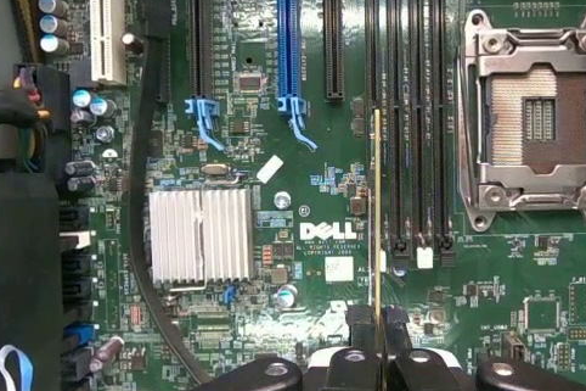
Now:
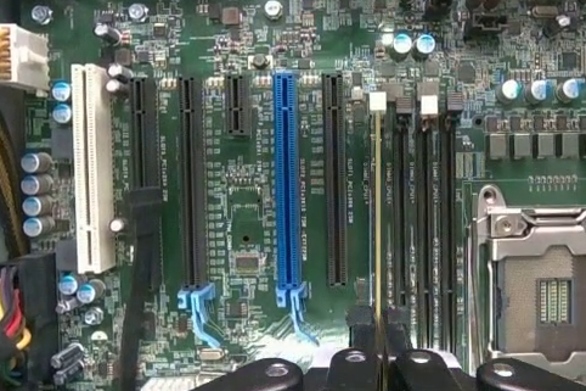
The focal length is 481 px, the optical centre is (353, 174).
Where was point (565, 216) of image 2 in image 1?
[549, 36]
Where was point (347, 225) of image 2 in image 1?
[344, 45]
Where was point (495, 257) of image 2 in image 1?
[483, 73]
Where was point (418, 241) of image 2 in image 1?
[411, 62]
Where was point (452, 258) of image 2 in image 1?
[443, 77]
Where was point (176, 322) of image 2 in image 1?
[183, 139]
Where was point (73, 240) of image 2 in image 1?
[86, 59]
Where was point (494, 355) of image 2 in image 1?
[482, 166]
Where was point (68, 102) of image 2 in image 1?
out of view
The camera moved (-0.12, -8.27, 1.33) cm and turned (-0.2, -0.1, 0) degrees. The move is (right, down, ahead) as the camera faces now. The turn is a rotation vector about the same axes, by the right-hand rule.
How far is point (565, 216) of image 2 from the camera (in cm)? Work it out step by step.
In image 1: (549, 36)
Lens distortion: small
With the camera's turn undone = (549, 36) rotated by (0.2, 0.1, 0) degrees = (550, 34)
Shift in y = 34 - 216 = -182 px
Pixels from centre = 34 - 174 = -140 px
Depth = (focal length * move down - pixels from centre * move ahead) / shift = (481 * (-8.27) - (-140) * 1.33) / (-182) = (-3977.87 - (-186.2)) / (-182) = -3791.67 / (-182) = 20.8 cm
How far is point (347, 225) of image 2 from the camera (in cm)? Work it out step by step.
In image 1: (344, 45)
Lens distortion: small
With the camera's turn undone = (344, 45) rotated by (0.2, 0.1, 0) degrees = (345, 43)
Shift in y = 43 - 225 = -182 px
Pixels from centre = 43 - 174 = -131 px
Depth = (focal length * move down - pixels from centre * move ahead) / shift = (481 * (-8.27) - (-131) * 1.33) / (-182) = (-3977.87 - (-174.23)) / (-182) = -3803.64 / (-182) = 20.9 cm
